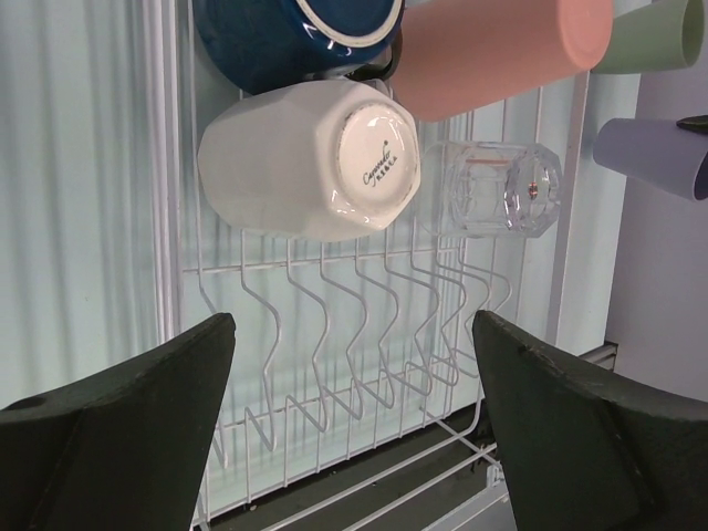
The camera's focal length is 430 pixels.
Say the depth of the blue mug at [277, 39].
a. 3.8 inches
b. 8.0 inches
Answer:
b
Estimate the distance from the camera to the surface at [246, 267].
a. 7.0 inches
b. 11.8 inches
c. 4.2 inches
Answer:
b
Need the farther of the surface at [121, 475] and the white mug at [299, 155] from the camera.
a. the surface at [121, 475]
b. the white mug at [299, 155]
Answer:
b
